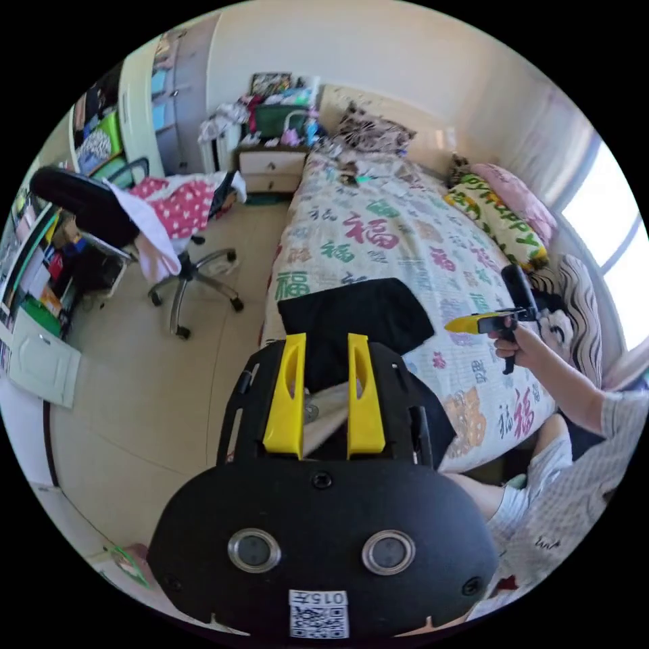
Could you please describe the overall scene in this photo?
This is a bedroom seen through a wide, round camera view, with a bed covered in a patterned sheet, a nightstand, an office chair draped with clothes, and cluttered shelves. A black gripper with yellow jaws is in the foreground above some dark fabric on the bed. A person on the right is holding another black and yellow device.
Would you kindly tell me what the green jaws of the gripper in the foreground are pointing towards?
The gripper's jaws are actually yellow rather than green, and they point towards the dark fabric on the bed.
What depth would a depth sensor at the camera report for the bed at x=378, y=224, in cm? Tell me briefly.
70.8 cm, roughly.
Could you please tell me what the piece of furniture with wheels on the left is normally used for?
It is an office chair, which is normally used for sitting at a desk.
